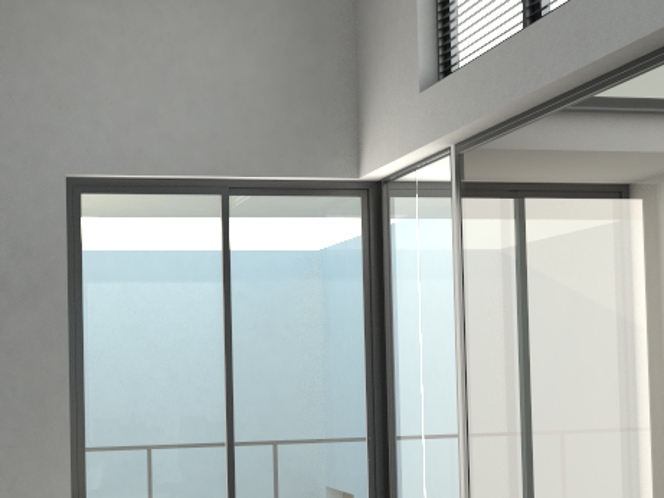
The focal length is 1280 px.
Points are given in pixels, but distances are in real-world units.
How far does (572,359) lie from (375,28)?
9.73 feet

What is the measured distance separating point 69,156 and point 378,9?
2.06 m

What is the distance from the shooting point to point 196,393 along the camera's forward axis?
7.87 m

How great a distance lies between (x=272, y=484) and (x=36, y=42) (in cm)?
308

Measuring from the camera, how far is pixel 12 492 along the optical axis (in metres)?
7.40

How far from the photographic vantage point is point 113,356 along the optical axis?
25.4 feet

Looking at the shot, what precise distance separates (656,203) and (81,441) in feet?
13.2

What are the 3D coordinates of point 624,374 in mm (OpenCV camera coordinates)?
(1189, 516, 5252)

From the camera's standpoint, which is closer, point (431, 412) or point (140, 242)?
point (431, 412)

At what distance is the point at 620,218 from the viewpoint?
5.30 metres

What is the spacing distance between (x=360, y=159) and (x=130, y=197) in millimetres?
1476

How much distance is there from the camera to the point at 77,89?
7737mm

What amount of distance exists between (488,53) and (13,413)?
348 centimetres

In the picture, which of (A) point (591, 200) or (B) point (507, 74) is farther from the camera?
(B) point (507, 74)

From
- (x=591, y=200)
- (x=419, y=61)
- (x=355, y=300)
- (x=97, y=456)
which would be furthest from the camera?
(x=355, y=300)

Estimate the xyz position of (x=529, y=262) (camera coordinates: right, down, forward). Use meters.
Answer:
(0.93, 0.07, 6.12)

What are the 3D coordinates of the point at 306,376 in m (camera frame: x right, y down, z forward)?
(-0.17, 0.81, 8.10)

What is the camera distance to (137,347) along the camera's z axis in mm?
7791

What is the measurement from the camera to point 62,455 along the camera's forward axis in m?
7.50

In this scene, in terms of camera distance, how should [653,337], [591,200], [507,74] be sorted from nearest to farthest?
[653,337] < [591,200] < [507,74]

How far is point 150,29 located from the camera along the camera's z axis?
7901 mm

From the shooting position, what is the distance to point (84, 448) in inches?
301
